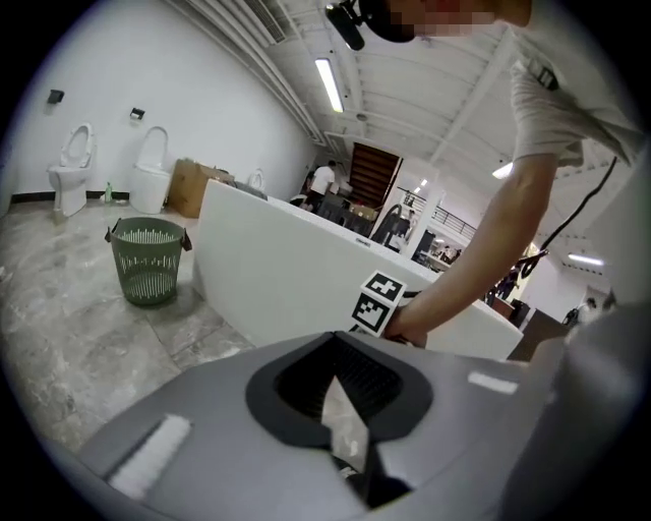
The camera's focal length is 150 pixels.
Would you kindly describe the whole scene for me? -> This is a wide-angle view of a large indoor space with white walls, a high ceiling with lights, and a grey tiled floor. On the left there are white toilets, a cardboard box and a green basket beside a long white partition, while a person's arm reaches in from the right. Other people and equipment can be seen in the background beyond the partition.
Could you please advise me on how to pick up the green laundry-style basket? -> Grasp it by the handles on its rim and lift it straight up, keeping it level.
Looking at this photo, is the spot at (430, 155) farther from the camera than the spot at (291, 159)? (Y/N) -> N
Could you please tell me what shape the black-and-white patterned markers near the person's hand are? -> The patterned markers are square.
From where this photo was taken, how far away is the spot located at (276, 275)? Answer in a sentence. -> It's about 47 centimeters away.
